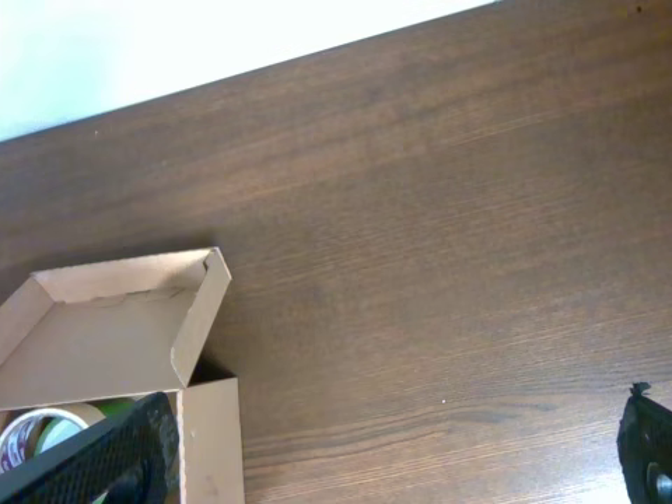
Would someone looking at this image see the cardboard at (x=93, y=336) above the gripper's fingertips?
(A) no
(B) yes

B

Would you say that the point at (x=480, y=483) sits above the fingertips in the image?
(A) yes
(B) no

B

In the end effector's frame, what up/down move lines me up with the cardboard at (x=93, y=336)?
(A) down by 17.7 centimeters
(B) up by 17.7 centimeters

A

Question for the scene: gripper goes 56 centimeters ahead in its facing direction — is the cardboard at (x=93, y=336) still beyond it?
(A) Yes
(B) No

B

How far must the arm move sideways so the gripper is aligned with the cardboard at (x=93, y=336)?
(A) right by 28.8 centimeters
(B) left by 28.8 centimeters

B

